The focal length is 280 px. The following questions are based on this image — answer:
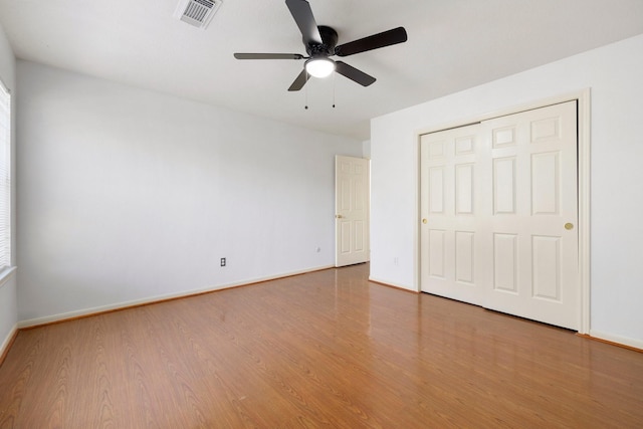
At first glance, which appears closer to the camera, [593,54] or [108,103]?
[593,54]

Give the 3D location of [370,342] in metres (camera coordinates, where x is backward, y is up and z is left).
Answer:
(-2.39, -1.10, -0.42)

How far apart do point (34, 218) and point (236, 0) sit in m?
2.78

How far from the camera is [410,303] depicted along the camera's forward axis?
3.34 m

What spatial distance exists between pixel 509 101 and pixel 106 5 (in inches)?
141

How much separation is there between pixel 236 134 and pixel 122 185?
5.23ft

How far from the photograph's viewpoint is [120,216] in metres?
3.14

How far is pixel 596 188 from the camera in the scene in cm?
243

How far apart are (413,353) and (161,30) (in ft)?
10.5

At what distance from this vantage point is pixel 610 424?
1479 millimetres

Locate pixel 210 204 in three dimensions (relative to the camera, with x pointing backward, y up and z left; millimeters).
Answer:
(-3824, 138, 1523)

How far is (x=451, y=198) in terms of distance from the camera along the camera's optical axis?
137 inches

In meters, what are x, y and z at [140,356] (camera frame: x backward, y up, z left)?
(-2.18, -1.11, 1.42)

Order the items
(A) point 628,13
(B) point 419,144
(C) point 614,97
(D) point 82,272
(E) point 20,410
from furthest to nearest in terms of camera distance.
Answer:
(B) point 419,144 → (D) point 82,272 → (C) point 614,97 → (A) point 628,13 → (E) point 20,410

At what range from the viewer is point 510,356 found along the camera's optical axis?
216 cm

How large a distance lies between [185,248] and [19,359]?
1.72m

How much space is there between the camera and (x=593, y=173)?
2445 mm

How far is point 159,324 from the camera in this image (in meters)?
2.78

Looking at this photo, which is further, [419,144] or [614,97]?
[419,144]

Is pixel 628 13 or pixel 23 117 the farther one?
pixel 23 117

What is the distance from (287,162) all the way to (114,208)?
2.46 metres

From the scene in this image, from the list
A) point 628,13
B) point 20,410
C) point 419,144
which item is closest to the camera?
point 20,410

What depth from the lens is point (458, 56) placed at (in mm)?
2527
